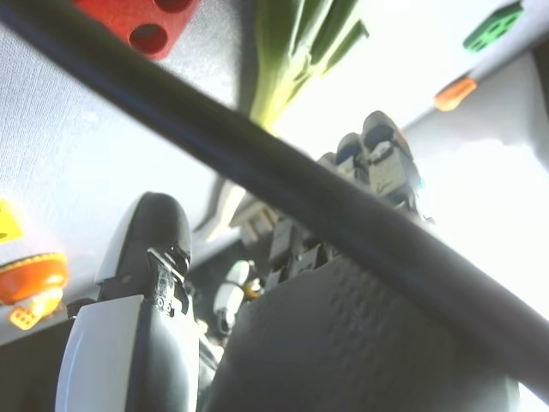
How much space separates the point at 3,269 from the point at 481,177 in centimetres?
63.4

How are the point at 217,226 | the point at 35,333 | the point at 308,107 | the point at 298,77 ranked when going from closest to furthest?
1. the point at 298,77
2. the point at 308,107
3. the point at 217,226
4. the point at 35,333

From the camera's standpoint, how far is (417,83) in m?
0.306

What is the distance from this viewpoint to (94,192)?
7.45 inches

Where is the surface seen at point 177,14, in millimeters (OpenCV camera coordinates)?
(-38, -67, 92)

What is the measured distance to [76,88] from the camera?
4.31 inches

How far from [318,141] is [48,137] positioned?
9.84 inches

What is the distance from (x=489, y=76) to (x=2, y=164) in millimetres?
582

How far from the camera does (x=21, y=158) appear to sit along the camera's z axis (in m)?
0.128

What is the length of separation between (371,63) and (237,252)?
70.3 centimetres

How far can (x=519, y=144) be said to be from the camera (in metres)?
0.445

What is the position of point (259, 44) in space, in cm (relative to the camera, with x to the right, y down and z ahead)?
(-1.4, -7.6, 12.5)

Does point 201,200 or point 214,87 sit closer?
point 214,87

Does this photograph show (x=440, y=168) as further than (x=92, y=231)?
Yes

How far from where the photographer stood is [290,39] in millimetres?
117

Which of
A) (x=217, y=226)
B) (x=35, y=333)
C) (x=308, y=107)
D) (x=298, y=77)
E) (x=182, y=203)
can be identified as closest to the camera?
(x=298, y=77)

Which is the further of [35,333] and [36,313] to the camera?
[35,333]

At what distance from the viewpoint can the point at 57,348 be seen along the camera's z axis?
601 mm

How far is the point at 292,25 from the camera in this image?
11.1 cm

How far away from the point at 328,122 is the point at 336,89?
60mm

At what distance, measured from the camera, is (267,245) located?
49.9cm

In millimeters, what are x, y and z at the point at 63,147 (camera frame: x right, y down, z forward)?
(-111, -33, 135)

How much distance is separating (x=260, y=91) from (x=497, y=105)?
46.6cm
